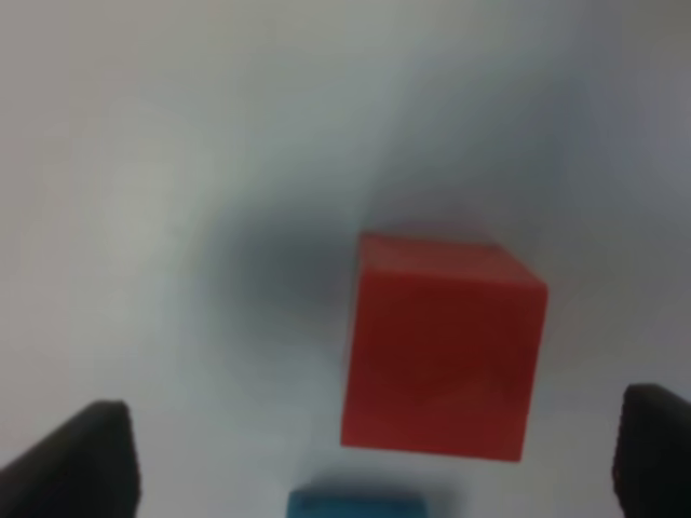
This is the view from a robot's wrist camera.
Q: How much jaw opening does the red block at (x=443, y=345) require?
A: Maybe 0.036 metres.
